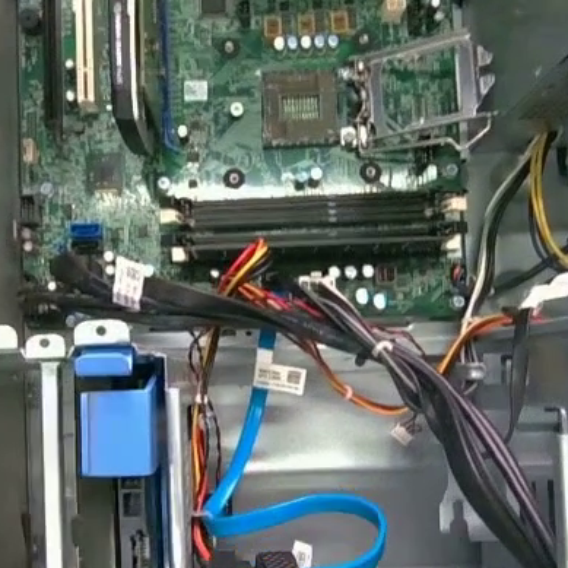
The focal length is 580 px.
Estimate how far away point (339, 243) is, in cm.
28.7
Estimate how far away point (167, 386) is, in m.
0.19
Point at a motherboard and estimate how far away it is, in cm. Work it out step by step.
Position in the image: (193, 130)
Endpoints: (21, 156), (464, 159)
Apparent size = sqrt((464 - 21)^2 + (159 - 156)^2) = 443 px
Real size: about 24.3 cm
Distance = focal length * real size / apparent size = 580 * 24.3 / 443 = 31.8 cm
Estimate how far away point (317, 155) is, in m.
0.32
